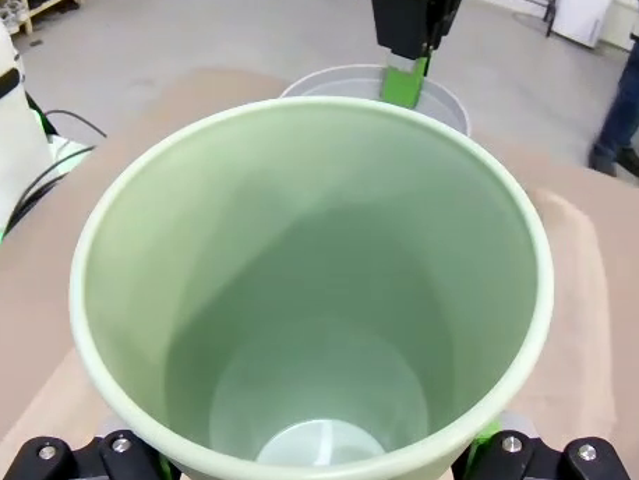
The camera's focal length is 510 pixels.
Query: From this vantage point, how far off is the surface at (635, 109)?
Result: 166.6 centimeters
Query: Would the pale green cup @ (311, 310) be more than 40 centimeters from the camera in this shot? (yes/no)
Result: No
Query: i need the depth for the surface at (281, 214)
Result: 13.3 centimeters
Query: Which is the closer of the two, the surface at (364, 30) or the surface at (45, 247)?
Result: The surface at (45, 247)
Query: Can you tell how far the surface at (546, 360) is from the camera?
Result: 32.2 centimeters
